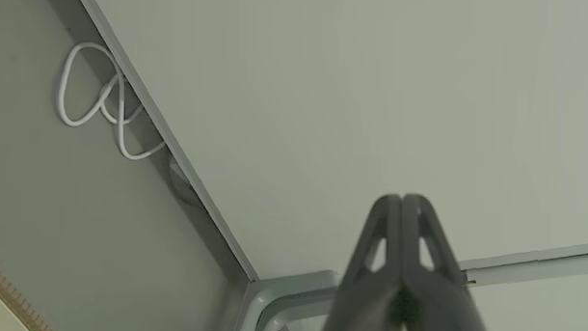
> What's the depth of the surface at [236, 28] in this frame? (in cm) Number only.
68.8
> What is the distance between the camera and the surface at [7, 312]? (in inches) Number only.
17.4
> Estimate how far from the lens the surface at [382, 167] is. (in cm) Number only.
76.4
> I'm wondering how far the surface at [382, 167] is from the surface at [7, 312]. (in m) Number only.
0.507
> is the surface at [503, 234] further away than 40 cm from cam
Yes
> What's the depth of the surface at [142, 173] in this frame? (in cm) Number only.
85.7
